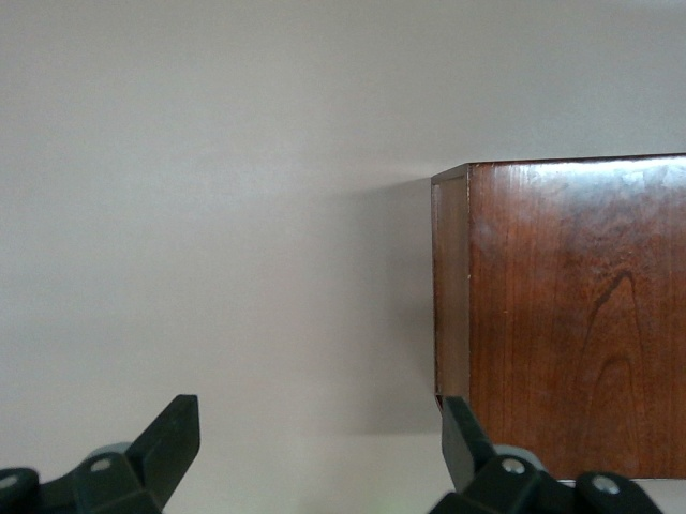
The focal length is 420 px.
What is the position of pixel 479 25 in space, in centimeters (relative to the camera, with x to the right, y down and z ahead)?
(19.0, -33.7, 58.7)

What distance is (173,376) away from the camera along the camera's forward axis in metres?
0.660

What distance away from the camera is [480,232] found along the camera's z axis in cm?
41.4

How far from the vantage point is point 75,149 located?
0.621 metres

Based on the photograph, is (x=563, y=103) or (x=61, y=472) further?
(x=61, y=472)

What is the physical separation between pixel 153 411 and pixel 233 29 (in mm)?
602

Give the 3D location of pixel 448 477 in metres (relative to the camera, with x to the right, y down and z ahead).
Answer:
(0.166, 0.350, 0.670)

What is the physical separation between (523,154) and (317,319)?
1.291 feet

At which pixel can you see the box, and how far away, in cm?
(579,321), 42.3 cm

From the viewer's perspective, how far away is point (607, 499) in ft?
0.298

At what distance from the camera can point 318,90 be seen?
603mm

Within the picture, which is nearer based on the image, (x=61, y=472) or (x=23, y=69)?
(x=23, y=69)

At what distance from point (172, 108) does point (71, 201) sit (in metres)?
0.213

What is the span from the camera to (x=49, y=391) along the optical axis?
26.33 inches

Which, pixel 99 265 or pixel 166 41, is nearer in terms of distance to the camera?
pixel 166 41

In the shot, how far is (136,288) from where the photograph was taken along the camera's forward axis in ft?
2.115

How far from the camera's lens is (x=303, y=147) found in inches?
24.12

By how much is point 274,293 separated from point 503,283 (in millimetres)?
348
